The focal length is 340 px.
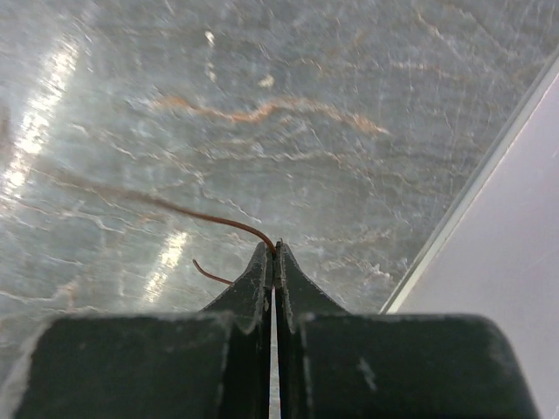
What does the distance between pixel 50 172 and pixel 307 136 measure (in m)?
0.185

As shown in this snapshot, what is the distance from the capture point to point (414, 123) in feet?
0.871

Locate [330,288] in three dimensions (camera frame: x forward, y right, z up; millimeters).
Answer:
(294, 45, -68)

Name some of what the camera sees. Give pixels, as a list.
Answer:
- thin cable [221, 220]

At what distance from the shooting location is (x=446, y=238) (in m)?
0.296

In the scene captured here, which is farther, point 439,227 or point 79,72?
point 439,227

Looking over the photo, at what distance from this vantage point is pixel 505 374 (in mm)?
31

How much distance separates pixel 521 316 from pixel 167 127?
0.285m

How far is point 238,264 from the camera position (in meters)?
0.276

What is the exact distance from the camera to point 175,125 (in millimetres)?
241

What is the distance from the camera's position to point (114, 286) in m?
0.266

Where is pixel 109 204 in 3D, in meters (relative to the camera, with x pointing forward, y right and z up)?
(0.249, -0.123, 0.004)

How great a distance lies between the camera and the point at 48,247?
250 mm

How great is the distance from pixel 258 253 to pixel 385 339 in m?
0.102

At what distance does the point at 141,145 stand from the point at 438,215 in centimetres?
24.4

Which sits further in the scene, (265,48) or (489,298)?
(489,298)

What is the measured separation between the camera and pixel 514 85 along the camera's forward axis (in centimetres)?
26.9

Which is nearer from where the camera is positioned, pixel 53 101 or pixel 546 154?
pixel 53 101
